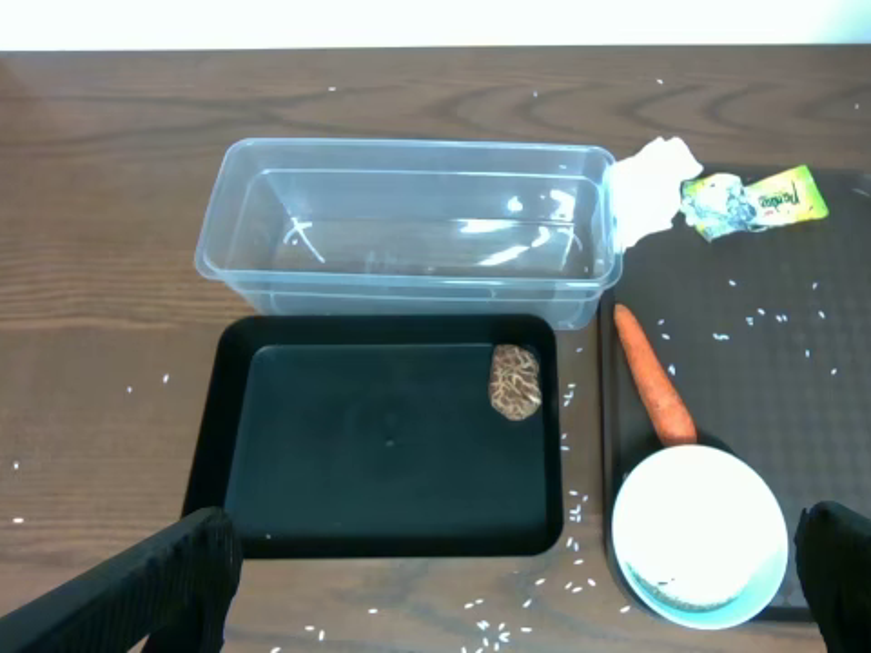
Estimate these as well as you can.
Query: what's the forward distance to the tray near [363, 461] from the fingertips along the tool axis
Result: 30.2 cm
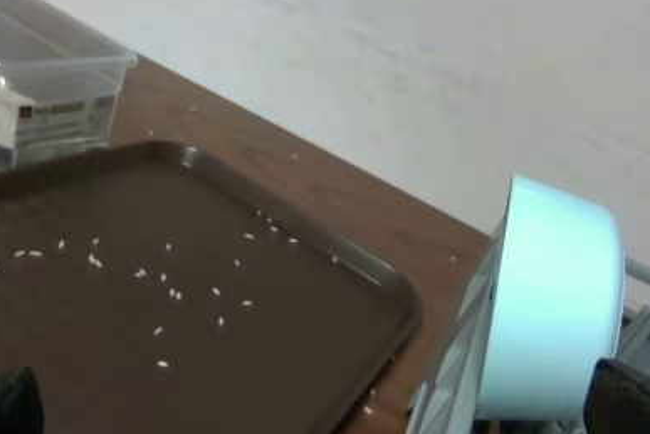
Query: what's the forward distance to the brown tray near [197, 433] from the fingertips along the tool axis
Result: 13.7 cm
